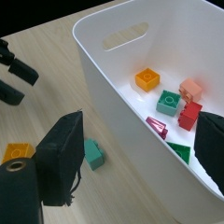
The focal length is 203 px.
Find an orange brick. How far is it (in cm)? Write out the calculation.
Position in the image: (147, 78)
Edges: (140, 72), (155, 87)
Size in the image = sqrt((155 - 140)**2 + (87 - 72)**2) = 21 px
Real size ~ 3.9 cm
Depth = focal length * real size / size in the image = 203 * 3.9 / 21 = 37.7 cm
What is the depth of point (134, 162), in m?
0.271
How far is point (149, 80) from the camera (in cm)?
35.6
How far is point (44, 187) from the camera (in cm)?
7.0
